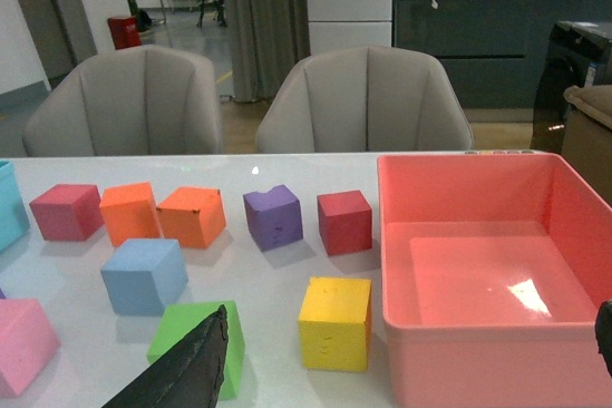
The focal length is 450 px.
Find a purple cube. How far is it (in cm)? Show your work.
Location: (273, 212)
Endpoints: (268, 191), (281, 245)
Apparent span = sqrt((281 - 268)^2 + (245 - 191)^2) = 56 px
True span: about 7.5 cm
Depth = focal length * true span / apparent span = 450 * 7.5 / 56 = 60.3 cm
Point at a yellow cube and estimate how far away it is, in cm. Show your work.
Location: (336, 314)
Endpoints: (334, 278), (334, 369)
Apparent span = 369 - 278 = 91 px
True span: about 8.5 cm
Depth = focal length * true span / apparent span = 450 * 8.5 / 91 = 42.0 cm
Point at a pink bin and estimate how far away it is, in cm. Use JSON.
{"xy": [504, 251], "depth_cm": 57.9}
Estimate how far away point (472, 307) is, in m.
0.49
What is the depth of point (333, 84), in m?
1.07
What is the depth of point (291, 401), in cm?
39.1
